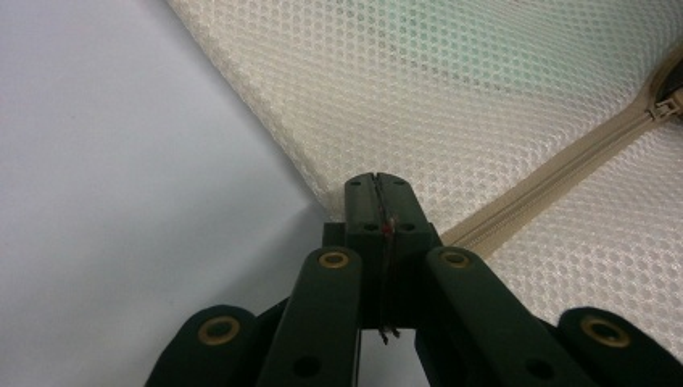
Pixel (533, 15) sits 0.161 m from the camera.
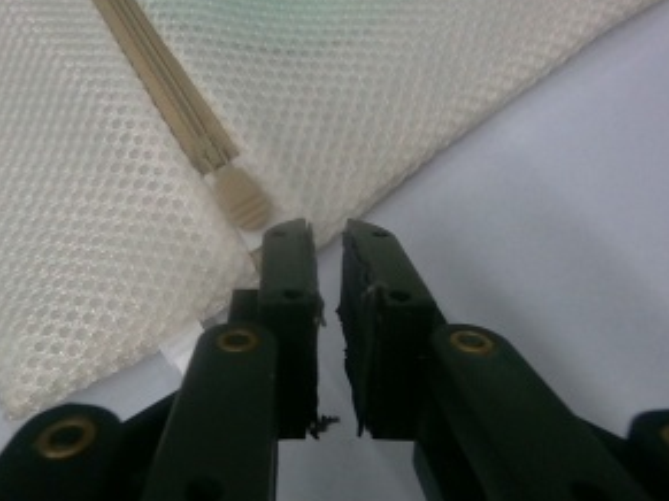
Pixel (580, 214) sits 0.156 m from the camera.
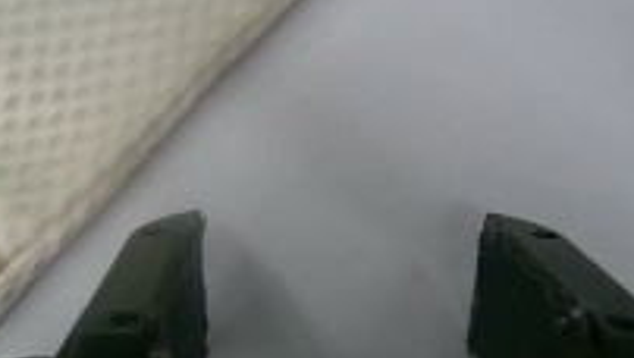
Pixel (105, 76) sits 0.127 m from the camera.
